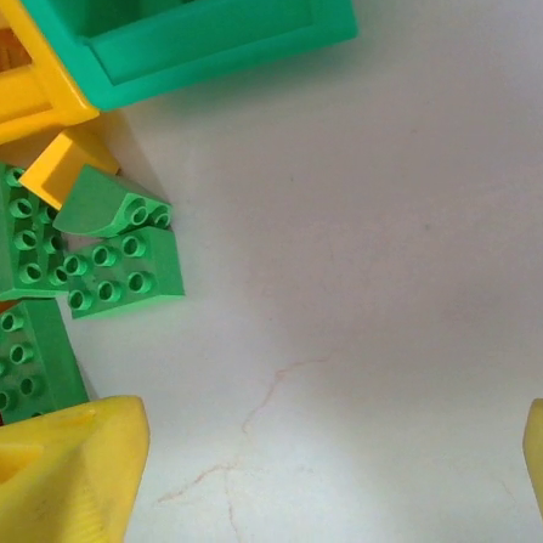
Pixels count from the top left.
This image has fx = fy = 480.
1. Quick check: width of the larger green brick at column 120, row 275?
That'd be about 1.3 inches.
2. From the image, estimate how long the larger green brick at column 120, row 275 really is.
It's 2.0 inches long.
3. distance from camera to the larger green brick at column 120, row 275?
Approximately 8.2 inches.
